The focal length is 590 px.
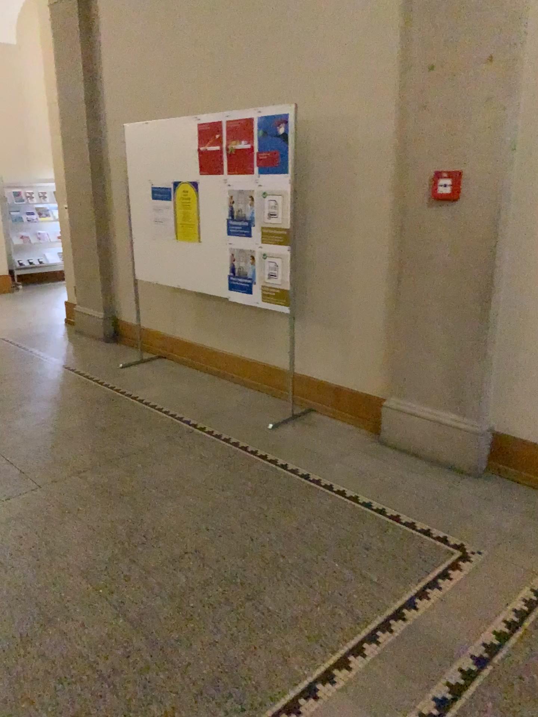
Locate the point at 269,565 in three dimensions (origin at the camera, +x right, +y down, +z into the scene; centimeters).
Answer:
(0, 88, 243)

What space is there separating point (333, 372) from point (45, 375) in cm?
238

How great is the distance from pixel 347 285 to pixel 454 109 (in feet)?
3.96

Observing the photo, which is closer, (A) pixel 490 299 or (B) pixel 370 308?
(A) pixel 490 299

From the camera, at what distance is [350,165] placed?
11.6 ft

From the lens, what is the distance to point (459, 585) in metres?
2.31

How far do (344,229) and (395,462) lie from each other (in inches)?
56.5

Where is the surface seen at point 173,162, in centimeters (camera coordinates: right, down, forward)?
(-68, -137, 432)

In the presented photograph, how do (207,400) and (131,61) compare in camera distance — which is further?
(131,61)

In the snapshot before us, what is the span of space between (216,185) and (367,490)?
89.1 inches

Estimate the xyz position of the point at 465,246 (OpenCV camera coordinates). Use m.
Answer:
(0.99, -0.52, 2.99)

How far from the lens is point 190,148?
13.7 ft

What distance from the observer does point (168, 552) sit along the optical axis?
98.8 inches

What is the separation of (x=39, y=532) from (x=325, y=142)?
267 cm

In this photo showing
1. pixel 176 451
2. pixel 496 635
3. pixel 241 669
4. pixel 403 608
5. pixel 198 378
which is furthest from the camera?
pixel 198 378

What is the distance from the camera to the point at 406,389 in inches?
134

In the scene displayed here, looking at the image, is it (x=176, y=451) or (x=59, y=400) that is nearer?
(x=176, y=451)

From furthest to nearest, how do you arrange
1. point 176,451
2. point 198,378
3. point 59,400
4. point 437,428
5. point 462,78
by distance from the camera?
point 198,378 > point 59,400 > point 176,451 > point 437,428 > point 462,78

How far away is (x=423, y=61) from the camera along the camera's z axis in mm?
2941

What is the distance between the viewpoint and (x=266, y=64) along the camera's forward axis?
12.6ft

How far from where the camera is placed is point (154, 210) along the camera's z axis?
4.59 m

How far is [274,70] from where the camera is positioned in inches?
149

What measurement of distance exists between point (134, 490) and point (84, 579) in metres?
0.70
